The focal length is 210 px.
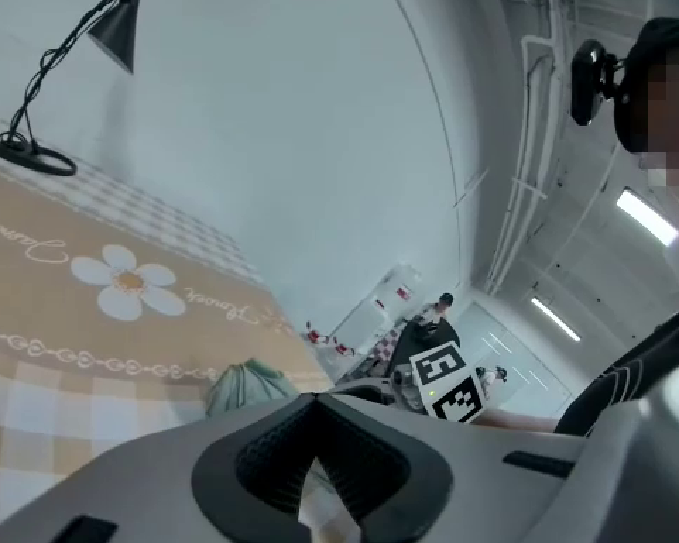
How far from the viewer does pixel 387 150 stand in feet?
3.237

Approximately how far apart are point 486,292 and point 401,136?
2.844 meters

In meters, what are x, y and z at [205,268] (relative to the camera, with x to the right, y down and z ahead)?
(-0.305, -0.010, 0.432)

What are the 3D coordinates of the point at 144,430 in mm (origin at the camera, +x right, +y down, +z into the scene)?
(-164, 138, 110)

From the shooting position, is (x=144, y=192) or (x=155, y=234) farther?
(x=144, y=192)

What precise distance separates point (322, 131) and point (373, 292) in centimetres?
114.3

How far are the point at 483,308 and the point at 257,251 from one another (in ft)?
10.843

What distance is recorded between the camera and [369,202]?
110.9 centimetres

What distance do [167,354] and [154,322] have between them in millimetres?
55

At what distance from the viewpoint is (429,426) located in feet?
0.203

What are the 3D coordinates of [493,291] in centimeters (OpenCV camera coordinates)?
(214.7, 24.8, 268.6)

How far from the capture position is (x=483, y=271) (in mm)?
2856

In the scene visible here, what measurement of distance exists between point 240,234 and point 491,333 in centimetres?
355.3

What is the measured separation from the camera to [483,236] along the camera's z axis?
225.3 cm

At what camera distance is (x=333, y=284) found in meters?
1.311

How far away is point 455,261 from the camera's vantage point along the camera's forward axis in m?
2.161

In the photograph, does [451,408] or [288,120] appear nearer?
[451,408]

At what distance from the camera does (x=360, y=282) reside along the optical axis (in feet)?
4.792

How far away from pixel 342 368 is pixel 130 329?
1.264m

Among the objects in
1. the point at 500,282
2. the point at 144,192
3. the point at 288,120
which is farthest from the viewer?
the point at 500,282

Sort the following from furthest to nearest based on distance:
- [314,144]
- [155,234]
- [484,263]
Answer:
[484,263]
[314,144]
[155,234]

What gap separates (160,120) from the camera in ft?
1.449

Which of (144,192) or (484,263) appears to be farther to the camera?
(484,263)
